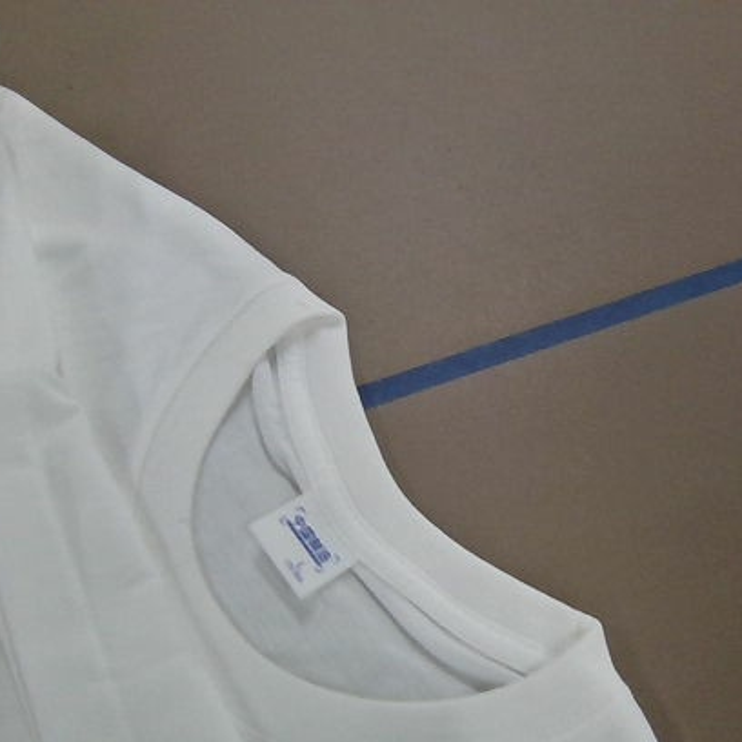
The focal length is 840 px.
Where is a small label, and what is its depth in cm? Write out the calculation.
Location: (297, 537)
Edge pixels: (279, 509), (327, 581)
Span in the image = sqrt((327 - 279)^2 + (581 - 509)^2) = 87 px
Real span: about 3.0 cm
Distance = focal length * real span / span in the image = 840 * 3.0 / 87 = 29.0 cm
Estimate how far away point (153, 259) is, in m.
0.33
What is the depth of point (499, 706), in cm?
26.8
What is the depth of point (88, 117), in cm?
36.0
